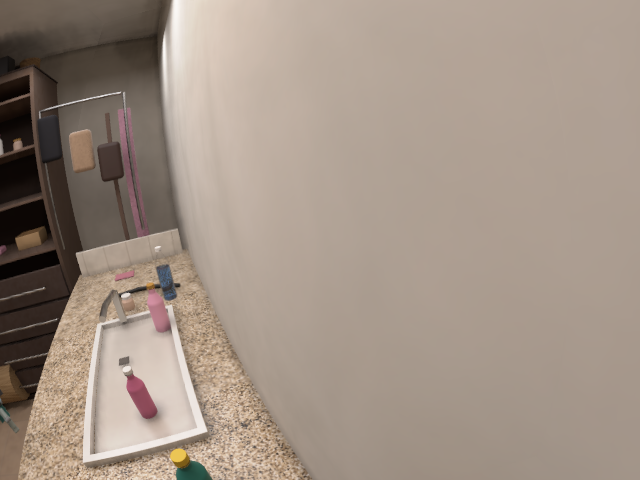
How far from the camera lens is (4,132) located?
5.119ft

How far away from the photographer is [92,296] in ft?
4.811

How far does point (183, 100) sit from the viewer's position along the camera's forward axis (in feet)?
3.127

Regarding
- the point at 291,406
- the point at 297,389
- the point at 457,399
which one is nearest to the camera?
the point at 457,399

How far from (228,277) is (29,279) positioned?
187.7 cm

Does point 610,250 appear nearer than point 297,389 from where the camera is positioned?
Yes

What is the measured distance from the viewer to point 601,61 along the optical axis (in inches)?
2.67

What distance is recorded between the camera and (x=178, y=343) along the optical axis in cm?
106.4

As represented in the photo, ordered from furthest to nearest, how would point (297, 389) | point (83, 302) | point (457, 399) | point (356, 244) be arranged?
1. point (83, 302)
2. point (297, 389)
3. point (356, 244)
4. point (457, 399)

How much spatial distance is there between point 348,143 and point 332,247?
9.2cm

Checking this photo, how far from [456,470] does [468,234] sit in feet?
0.581

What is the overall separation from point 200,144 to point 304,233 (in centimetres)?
58.7

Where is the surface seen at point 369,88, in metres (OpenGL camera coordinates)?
(0.031, 0.094, -0.182)

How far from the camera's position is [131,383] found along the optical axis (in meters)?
0.704

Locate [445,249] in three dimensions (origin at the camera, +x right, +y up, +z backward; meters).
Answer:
(0.067, -0.005, -0.161)

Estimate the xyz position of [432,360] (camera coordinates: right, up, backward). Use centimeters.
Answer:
(7.2, -7.7, -18.6)

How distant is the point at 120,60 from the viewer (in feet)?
6.979

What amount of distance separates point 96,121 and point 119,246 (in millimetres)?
1314

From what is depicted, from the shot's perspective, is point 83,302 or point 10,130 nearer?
point 83,302

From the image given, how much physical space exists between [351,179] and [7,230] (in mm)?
3048

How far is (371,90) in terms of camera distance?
0.181 meters

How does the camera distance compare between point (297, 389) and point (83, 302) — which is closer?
point (297, 389)

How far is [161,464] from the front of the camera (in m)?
0.599
